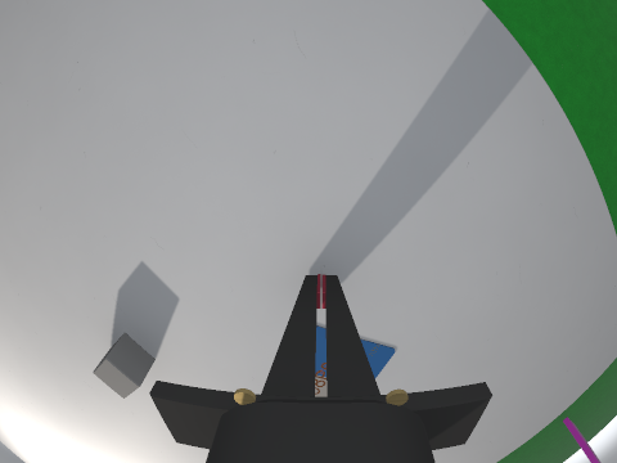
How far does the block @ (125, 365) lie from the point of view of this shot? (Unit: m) Approx. 0.143 meters.
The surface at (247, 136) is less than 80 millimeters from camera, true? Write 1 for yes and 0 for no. 0
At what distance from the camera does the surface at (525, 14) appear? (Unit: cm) Approx. 67.3 centimeters.
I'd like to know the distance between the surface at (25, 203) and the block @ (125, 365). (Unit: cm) Approx. 12.2 centimeters.
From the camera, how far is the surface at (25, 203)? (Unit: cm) Approx. 13.2 centimeters.
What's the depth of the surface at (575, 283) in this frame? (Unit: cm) Approx. 14.9 centimeters.
